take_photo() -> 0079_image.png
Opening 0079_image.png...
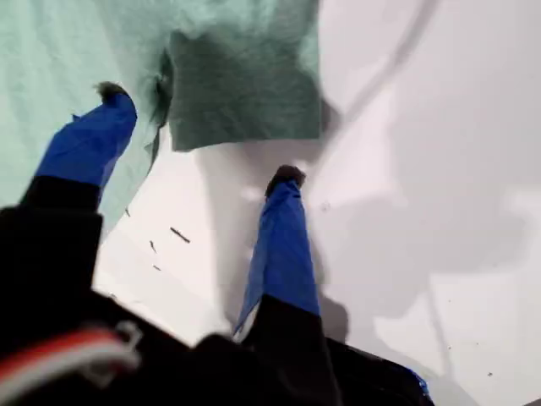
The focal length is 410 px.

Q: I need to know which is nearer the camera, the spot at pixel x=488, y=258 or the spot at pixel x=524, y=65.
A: the spot at pixel x=524, y=65
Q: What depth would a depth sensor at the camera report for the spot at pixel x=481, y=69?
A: 7.0 inches
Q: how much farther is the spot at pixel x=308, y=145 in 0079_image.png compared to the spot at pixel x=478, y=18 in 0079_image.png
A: 1.6 inches
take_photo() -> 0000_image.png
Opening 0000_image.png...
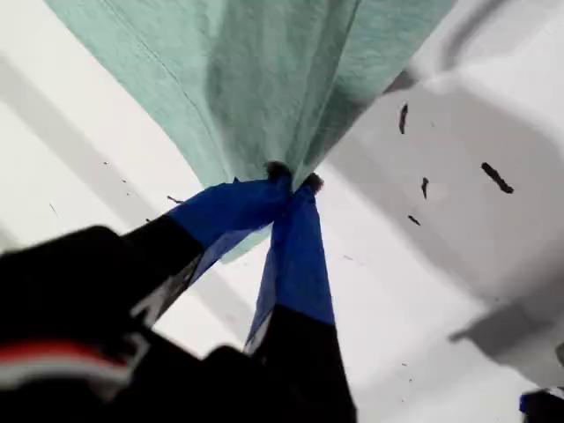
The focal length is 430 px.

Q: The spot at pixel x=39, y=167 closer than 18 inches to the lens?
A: yep
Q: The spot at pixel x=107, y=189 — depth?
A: 9.8 inches
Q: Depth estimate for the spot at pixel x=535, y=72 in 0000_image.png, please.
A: 4.9 inches
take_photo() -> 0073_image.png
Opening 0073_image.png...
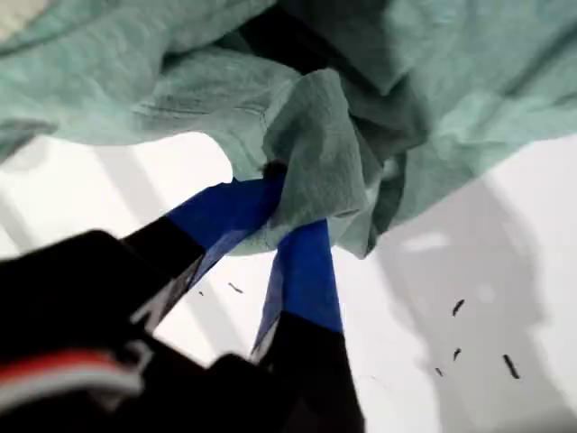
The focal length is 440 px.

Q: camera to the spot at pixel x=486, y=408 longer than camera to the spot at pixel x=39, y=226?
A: nope
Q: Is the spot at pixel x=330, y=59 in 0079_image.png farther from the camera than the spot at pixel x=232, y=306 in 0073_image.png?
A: nope
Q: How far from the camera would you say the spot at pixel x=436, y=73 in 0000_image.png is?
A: 5.4 inches
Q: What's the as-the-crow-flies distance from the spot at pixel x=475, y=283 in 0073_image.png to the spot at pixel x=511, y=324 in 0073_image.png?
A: 1.0 inches
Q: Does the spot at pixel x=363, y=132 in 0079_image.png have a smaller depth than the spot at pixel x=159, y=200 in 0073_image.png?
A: yep
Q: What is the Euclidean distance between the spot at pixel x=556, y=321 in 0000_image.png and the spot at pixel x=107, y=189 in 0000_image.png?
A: 9.1 inches
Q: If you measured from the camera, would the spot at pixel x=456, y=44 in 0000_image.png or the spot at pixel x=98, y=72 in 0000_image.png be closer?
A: the spot at pixel x=456, y=44 in 0000_image.png
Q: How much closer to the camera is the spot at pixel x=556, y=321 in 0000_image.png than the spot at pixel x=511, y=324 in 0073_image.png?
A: 1.2 inches
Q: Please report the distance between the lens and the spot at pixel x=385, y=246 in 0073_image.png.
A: 8.3 inches
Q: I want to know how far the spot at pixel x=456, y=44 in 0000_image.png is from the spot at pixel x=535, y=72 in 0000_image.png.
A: 0.9 inches
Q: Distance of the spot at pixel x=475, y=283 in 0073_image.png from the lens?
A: 7.9 inches
